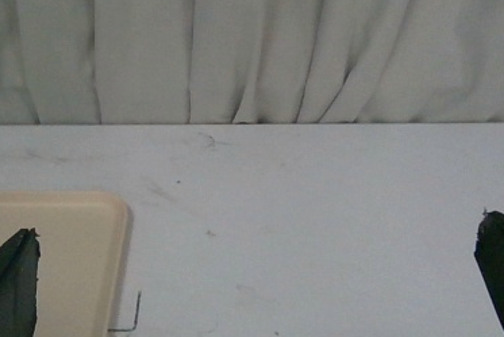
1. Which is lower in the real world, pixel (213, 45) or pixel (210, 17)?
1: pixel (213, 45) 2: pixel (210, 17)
1: pixel (213, 45)
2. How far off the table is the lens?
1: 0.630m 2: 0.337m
2: 0.337m
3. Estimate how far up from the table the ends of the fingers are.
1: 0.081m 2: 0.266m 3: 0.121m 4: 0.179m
2: 0.266m
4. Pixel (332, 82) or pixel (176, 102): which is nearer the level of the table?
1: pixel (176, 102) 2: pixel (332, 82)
1: pixel (176, 102)
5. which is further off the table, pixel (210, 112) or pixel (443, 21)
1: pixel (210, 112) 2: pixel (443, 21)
2: pixel (443, 21)
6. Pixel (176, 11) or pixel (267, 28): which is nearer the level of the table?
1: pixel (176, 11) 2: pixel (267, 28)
2: pixel (267, 28)
